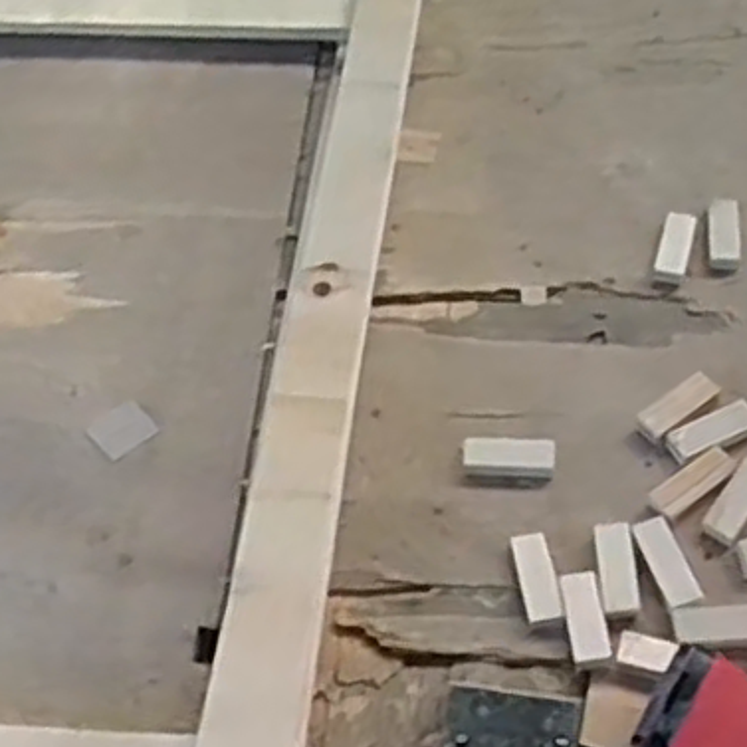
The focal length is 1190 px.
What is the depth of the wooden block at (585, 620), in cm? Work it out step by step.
Edge pixels: (577, 572), (594, 666)
Physical size ≈ 6.1 cm
Size in the image = sqrt((594 - 577)^2 + (666 - 572)^2) = 96 px
Distance = focal length * physical size / size in the image = 1190 * 6.1 / 96 = 75.6 cm
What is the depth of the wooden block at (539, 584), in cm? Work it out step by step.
Edge pixels: (526, 533), (546, 624)
Physical size ≈ 6.1 cm
Size in the image = sqrt((546 - 526)^2 + (624 - 533)^2) = 93 px
Distance = focal length * physical size / size in the image = 1190 * 6.1 / 93 = 78.1 cm
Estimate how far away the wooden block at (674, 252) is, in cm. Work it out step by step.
Edge pixels: (682, 212), (666, 283)
Physical size ≈ 5.7 cm
Size in the image = sqrt((682 - 666)^2 + (283 - 212)^2) = 73 px
Distance = focal length * physical size / size in the image = 1190 * 5.7 / 73 = 92.9 cm
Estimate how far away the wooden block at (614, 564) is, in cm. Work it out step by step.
Edge pixels: (611, 522), (621, 618)
Physical size ≈ 6.3 cm
Size in the image = sqrt((621 - 611)^2 + (618 - 522)^2) = 97 px
Distance = focal length * physical size / size in the image = 1190 * 6.3 / 97 = 77.3 cm
